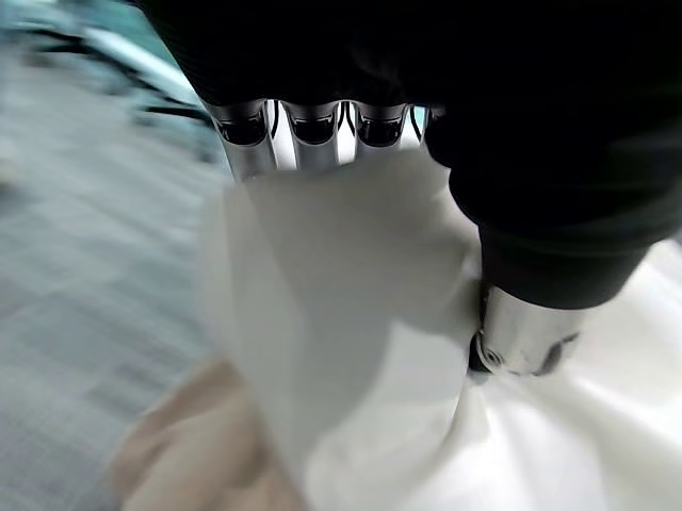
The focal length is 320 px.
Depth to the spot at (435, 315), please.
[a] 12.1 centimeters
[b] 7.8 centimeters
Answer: a
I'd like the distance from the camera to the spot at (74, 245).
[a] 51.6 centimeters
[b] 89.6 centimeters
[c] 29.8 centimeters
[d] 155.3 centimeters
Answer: b
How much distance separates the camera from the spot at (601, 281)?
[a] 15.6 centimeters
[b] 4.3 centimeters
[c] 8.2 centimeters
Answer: c
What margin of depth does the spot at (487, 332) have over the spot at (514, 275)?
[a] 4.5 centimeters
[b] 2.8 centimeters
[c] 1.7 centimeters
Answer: b
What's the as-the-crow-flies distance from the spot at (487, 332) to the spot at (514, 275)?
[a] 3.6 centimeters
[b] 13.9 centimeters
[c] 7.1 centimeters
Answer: a
